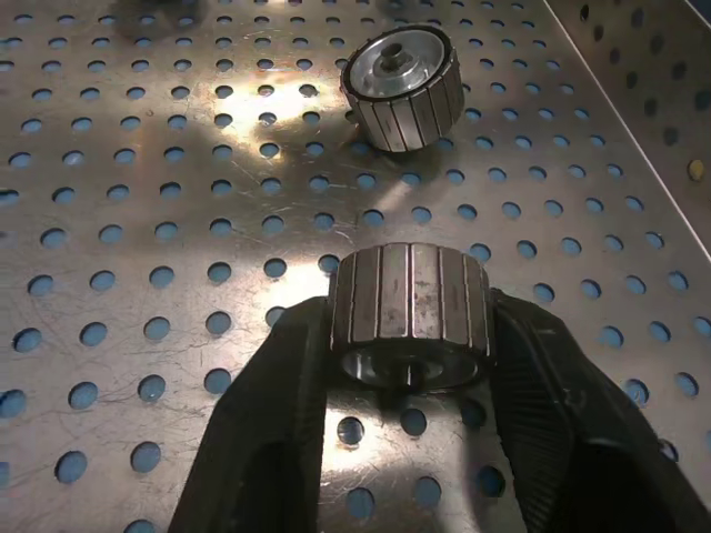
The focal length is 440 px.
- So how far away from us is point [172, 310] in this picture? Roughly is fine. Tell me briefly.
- The depth at point [172, 310] is 0.12 metres.
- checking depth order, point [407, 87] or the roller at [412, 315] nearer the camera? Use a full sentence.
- Of the two, point [407, 87] and the roller at [412, 315], the one nearest the camera is the roller at [412, 315].
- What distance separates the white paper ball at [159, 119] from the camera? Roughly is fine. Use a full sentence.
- The camera can't see the white paper ball from here.
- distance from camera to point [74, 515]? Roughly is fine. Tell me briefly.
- The distance from the camera to point [74, 515] is 0.09 metres.
